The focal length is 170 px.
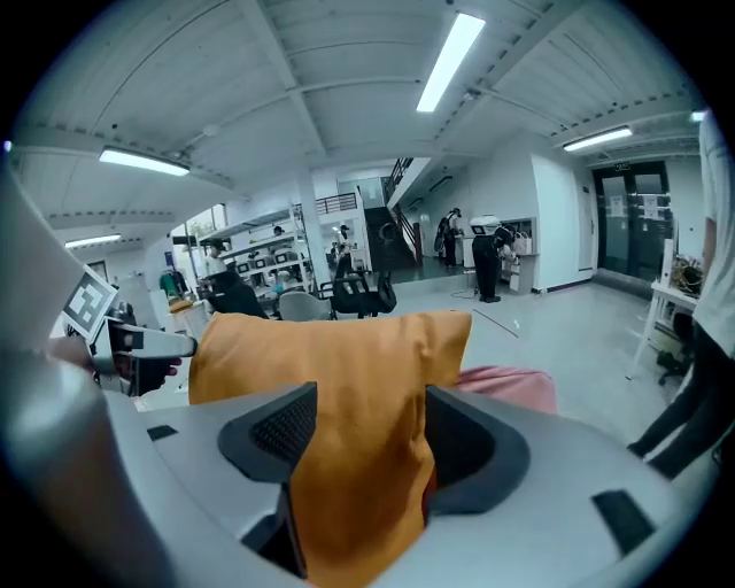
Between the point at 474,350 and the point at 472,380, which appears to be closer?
the point at 472,380

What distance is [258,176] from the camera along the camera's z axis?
2481mm

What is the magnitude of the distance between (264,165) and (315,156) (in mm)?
940

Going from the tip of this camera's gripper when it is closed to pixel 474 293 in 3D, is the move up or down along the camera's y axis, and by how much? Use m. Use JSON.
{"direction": "up", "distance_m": 0.169}

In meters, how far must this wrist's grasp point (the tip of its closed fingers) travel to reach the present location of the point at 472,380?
0.166

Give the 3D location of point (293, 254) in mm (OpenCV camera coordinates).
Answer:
(-1251, -753, 2690)

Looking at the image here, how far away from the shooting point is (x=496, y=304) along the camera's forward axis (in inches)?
90.40

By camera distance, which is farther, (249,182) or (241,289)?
(249,182)

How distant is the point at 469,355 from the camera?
1.490 metres

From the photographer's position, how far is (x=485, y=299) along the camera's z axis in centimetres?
249.5

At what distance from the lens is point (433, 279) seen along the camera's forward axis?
129.52 inches

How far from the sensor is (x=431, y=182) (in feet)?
14.092

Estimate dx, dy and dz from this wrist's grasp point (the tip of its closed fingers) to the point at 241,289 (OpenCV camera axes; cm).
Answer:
(-99.7, -13.1, 108.4)

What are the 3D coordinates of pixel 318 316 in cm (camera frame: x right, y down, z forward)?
(-45.1, 15.0, 152.0)

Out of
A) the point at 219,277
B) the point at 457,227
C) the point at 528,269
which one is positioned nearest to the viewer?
the point at 219,277

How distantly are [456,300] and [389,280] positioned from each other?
1.718 metres

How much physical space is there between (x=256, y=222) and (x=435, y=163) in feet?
11.779

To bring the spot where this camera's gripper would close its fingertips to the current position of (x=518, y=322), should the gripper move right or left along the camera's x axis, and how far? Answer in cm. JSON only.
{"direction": "right", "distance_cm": 185.2}

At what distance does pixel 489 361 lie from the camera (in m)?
1.335

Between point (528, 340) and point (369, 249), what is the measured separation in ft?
13.870

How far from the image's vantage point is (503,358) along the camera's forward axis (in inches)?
51.02

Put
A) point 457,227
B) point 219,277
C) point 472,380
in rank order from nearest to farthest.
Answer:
point 472,380
point 219,277
point 457,227

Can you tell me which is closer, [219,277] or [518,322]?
[219,277]

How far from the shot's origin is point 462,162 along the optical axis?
3.099 m

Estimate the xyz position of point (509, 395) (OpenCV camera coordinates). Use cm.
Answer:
(15.4, 10.5, 14.4)

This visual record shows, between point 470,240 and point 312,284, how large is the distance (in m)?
3.581

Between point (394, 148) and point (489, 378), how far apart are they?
3.534 meters
